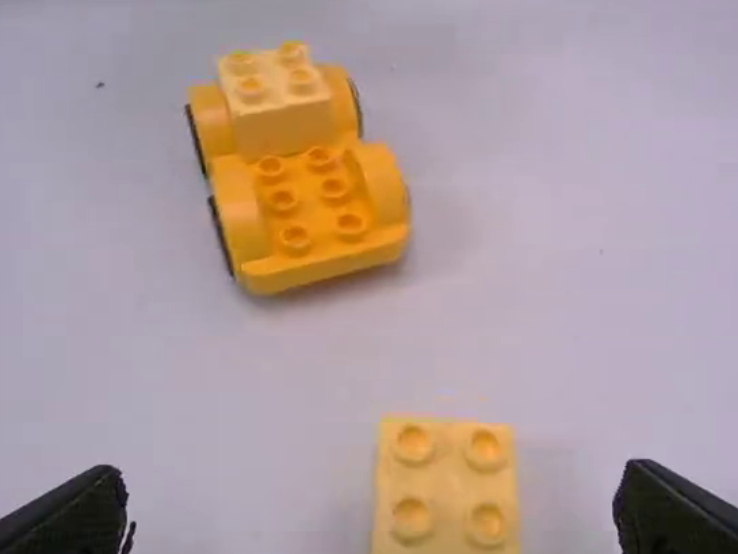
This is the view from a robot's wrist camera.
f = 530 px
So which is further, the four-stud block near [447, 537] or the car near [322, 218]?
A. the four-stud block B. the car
B
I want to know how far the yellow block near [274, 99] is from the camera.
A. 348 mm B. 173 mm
B
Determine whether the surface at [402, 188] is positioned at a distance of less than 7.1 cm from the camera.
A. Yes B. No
B
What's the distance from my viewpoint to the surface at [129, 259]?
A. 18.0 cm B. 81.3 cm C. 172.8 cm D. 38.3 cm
A
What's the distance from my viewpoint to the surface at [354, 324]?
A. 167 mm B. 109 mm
A
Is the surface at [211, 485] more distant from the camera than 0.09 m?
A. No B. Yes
B
